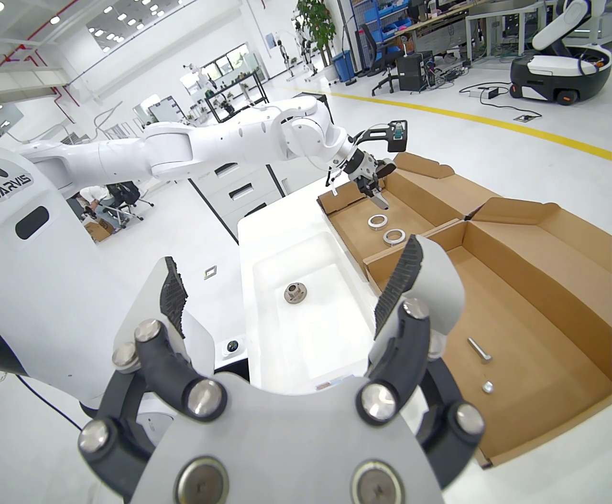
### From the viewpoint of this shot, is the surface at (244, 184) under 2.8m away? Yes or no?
Yes.

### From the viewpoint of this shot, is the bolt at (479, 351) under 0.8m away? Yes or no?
Yes.

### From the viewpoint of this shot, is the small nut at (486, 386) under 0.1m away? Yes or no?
No.

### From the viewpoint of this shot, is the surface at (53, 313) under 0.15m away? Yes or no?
No.

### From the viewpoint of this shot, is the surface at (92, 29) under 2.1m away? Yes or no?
No.

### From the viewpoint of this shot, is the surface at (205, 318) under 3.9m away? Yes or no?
Yes.

